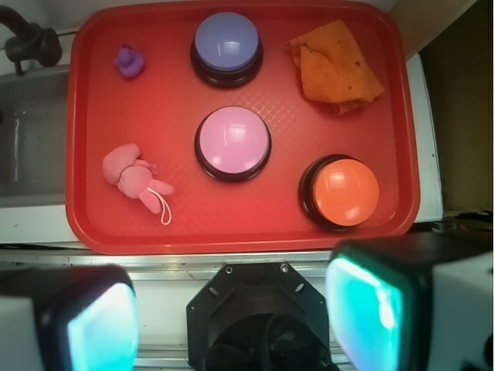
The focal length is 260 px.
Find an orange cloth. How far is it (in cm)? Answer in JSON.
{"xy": [336, 69], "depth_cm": 27.6}
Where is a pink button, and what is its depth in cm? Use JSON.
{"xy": [232, 140], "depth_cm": 26.3}
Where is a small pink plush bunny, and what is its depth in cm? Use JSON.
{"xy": [133, 177], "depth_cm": 25.5}
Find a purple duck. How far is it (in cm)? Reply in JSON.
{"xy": [130, 62], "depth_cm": 28.2}
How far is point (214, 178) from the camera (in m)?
0.29
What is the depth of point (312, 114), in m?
0.30
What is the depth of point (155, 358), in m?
0.28
